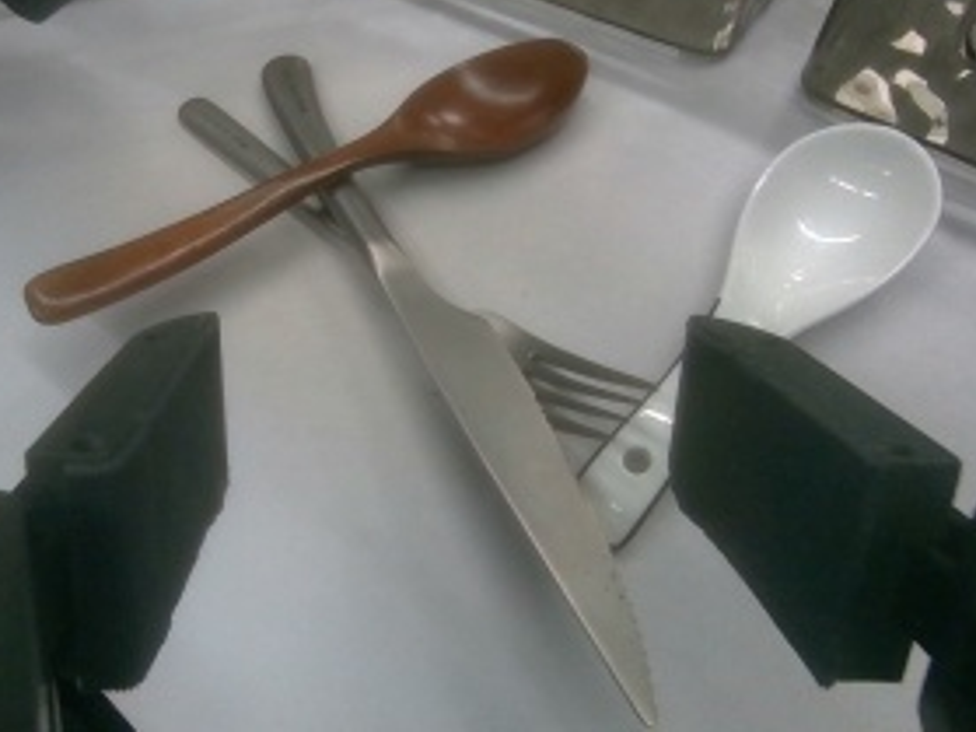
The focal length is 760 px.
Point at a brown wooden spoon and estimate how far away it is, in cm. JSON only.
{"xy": [488, 110], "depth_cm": 23.2}
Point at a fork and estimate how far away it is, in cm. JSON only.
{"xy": [589, 394], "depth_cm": 19.2}
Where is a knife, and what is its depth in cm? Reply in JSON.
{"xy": [467, 358], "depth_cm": 18.5}
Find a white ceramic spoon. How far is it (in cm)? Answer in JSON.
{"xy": [841, 211], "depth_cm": 20.0}
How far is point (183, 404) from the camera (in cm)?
8.5
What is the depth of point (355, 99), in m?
0.265
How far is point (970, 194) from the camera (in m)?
0.213
